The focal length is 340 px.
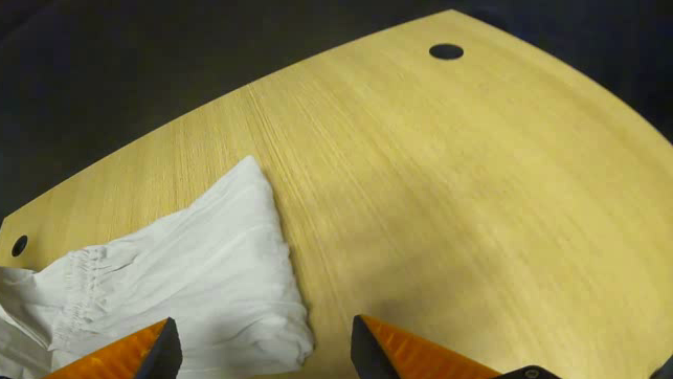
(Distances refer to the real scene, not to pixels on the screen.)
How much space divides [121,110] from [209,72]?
179 millimetres

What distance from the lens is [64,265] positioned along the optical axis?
0.967 feet

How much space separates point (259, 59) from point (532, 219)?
0.485 m

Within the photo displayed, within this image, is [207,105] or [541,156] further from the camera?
[207,105]

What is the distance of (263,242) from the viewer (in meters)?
0.278

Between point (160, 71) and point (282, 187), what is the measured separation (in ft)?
1.042

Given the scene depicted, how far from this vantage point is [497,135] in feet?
1.144

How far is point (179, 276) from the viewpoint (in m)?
0.272

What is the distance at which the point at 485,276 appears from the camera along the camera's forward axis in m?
0.258

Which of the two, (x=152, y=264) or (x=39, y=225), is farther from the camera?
(x=39, y=225)

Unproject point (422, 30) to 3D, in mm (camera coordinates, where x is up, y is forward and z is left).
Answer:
(314, 528, -170)

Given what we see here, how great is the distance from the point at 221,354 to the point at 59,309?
240 millimetres

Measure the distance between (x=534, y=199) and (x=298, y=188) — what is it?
0.255 m

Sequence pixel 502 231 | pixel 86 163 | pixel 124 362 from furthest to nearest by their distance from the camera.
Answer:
pixel 86 163 → pixel 502 231 → pixel 124 362

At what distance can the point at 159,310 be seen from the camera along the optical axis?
0.820 ft

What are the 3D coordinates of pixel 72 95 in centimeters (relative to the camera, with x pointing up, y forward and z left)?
(18.4, 41.2, 43.3)

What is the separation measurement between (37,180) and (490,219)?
0.810 meters

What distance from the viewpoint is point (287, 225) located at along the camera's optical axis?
34.5cm

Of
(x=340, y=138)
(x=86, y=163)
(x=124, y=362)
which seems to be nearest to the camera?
(x=124, y=362)

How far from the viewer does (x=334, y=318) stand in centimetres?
26.7

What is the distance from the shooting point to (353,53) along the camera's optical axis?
529 mm

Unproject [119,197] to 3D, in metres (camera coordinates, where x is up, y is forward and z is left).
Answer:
(-0.017, 0.456, 0.344)

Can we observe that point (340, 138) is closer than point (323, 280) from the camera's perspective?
No
